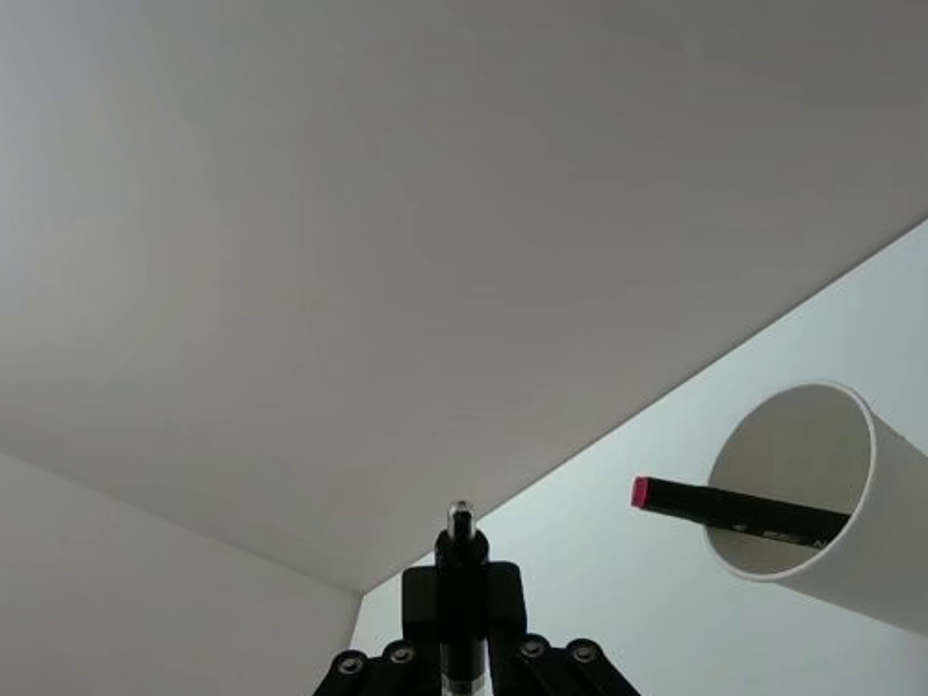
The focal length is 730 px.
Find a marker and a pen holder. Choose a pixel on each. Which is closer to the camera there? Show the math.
Marker: at (739, 513), depth ≈ 31.5 cm
Pen holder: at (856, 516), depth ≈ 25.7 cm
Compare the depths: 25.7 < 31.5
Closer to the camera: pen holder
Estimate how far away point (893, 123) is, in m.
0.40
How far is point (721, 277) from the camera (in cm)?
50.1
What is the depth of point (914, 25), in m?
0.36
